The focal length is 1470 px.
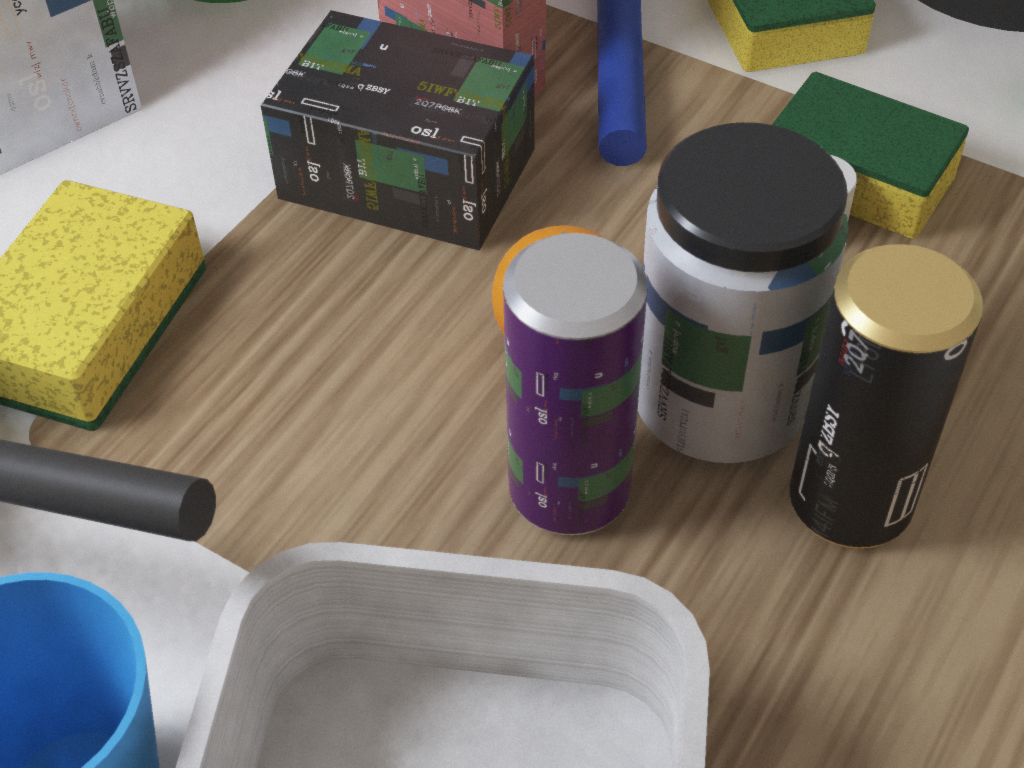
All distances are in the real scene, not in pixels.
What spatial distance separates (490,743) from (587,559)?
9.4 centimetres

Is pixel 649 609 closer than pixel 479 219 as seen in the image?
Yes

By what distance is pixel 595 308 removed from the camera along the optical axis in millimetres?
527

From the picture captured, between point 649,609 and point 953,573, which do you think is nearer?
point 649,609

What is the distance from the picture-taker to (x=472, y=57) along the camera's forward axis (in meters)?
0.732

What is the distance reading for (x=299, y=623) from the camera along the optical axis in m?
0.557

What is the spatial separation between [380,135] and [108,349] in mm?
162

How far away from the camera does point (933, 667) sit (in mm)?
583

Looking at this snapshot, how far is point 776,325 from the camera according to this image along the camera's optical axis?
574 millimetres

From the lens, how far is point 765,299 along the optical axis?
0.560 metres

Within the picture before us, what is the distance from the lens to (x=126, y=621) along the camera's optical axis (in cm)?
49.5

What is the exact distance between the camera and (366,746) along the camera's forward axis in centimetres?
56.1

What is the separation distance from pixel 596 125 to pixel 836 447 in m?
0.287

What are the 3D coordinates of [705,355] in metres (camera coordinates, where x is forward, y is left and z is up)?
(0.591, -0.078, 0.011)

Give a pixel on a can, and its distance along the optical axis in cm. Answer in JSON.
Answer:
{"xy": [882, 392], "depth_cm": 53.7}

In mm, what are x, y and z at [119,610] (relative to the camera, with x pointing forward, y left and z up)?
(497, 133, -77)

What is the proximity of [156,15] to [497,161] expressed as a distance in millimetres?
269

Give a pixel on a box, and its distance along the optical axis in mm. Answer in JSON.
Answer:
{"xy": [402, 128], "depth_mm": 698}

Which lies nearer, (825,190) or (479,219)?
(825,190)
